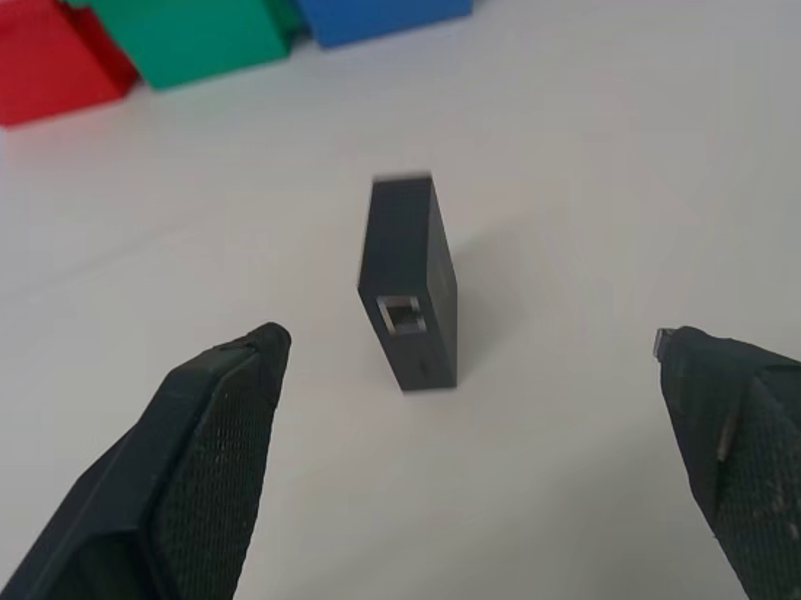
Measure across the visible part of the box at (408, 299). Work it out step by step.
Physical size ~ 6.7 cm
Endpoints: (396, 176), (417, 391)
Size in pixels = sqrt((417 - 396)**2 + (391 - 176)**2) = 216 px
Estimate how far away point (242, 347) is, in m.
0.09
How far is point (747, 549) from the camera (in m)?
0.07
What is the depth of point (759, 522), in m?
0.07
